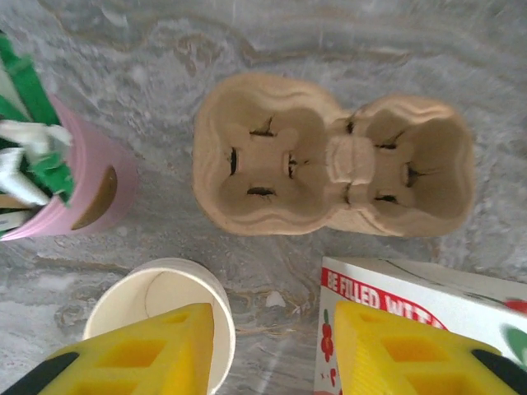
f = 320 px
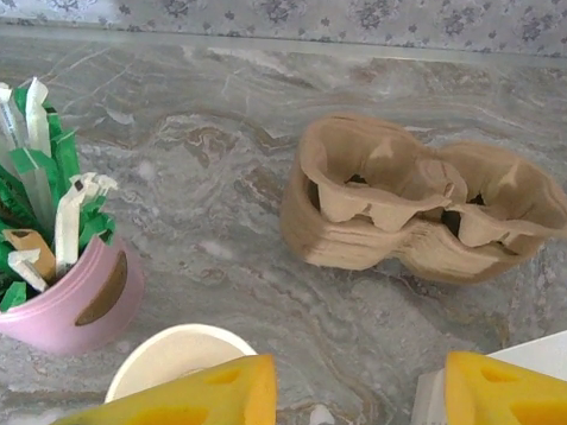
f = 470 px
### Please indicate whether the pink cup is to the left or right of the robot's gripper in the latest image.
Left.

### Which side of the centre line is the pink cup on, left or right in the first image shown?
Left.

